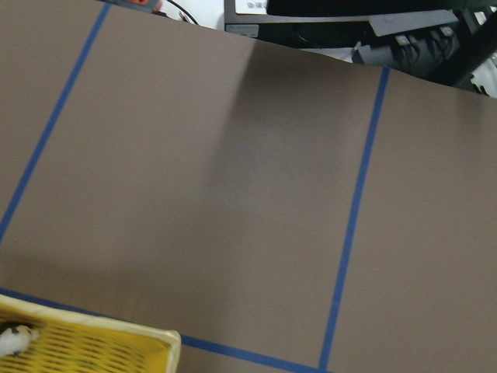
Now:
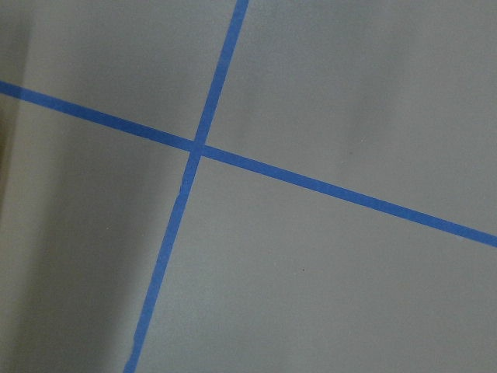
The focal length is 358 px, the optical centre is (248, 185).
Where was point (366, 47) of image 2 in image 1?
[440, 285]
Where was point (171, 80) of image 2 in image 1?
[301, 324]
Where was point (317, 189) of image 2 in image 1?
out of view
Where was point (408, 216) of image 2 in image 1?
out of view
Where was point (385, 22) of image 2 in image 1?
[450, 265]
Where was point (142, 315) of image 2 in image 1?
out of view
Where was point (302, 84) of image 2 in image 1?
[398, 318]
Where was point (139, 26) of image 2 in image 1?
[276, 285]
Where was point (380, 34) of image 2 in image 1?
[449, 274]
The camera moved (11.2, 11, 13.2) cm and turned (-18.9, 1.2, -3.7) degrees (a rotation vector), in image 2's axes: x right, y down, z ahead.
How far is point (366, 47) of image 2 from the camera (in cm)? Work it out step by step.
In image 1: (440, 285)
Lens distortion: small
With the camera's turn undone = (440, 285) rotated by (18.9, -1.2, 3.7) degrees = (420, 175)
Parallax in y = 175 - 47 = 128 px
Pixels from centre = 175 - 185 = -10 px
Depth = (focal length * move down - pixels from centre * move ahead) / parallax = (358 * 11 - (-10) * 13.2) / 128 = (3938 - (-132)) / 128 = 4070 / 128 = 31.8 cm
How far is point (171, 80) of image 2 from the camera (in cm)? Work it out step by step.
In image 1: (301, 324)
Lens distortion: small
With the camera's turn undone = (301, 324) rotated by (18.9, -1.2, 3.7) degrees = (285, 202)
Parallax in y = 202 - 80 = 122 px
Pixels from centre = 202 - 185 = 17 px
Depth = (focal length * move down - pixels from centre * move ahead) / parallax = (358 * 11 - 17 * 13.2) / 122 = (3938 - 224.4) / 122 = 3713.6 / 122 = 30.4 cm
